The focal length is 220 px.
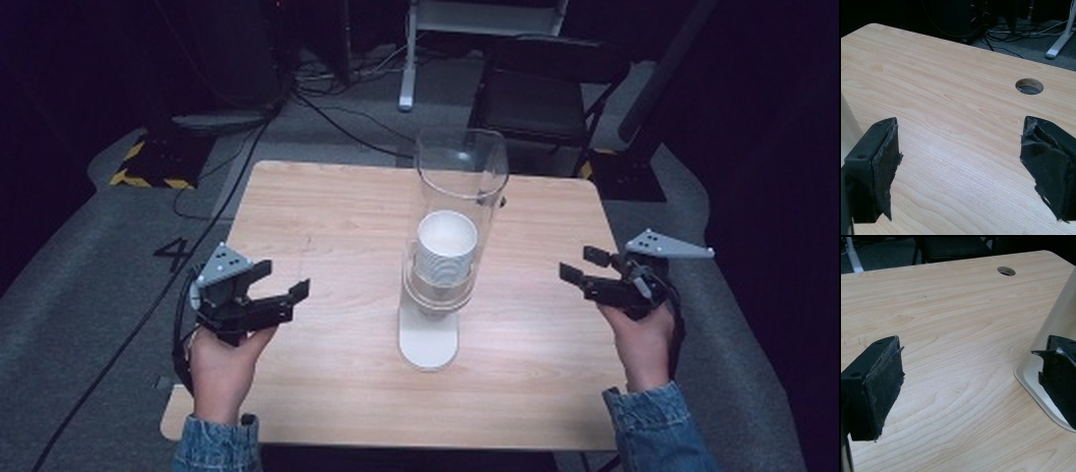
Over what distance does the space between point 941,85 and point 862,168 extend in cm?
37.9

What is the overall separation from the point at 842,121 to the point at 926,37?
0.424 m

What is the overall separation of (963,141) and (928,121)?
73 millimetres

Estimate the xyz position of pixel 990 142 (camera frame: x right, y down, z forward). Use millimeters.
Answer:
(46, 38, 333)

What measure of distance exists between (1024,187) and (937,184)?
0.361 feet

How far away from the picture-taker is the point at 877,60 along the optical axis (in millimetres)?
520

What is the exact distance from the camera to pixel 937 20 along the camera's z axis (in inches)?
68.04

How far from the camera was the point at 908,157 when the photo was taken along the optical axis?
12.62 inches

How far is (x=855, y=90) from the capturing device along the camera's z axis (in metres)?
0.438

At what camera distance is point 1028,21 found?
207.7 centimetres

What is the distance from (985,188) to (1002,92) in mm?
194

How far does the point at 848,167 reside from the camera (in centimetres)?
6.5

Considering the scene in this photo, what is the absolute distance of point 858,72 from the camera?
1.595 feet

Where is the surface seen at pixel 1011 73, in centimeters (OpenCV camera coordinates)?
(10.5, -8.8, 45.2)

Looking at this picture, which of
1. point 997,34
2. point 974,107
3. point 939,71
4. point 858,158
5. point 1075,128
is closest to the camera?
point 858,158

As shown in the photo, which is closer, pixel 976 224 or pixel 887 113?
pixel 976 224

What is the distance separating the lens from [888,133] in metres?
0.087

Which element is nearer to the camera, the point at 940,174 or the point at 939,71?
the point at 940,174

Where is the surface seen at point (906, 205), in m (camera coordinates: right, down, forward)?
(-0.065, 0.109, 0.270)

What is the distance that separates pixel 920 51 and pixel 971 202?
392mm

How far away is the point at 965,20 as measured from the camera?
1.673m

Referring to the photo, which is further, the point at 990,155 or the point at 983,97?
the point at 983,97

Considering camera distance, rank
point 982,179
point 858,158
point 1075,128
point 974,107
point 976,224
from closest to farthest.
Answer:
point 858,158, point 976,224, point 982,179, point 1075,128, point 974,107
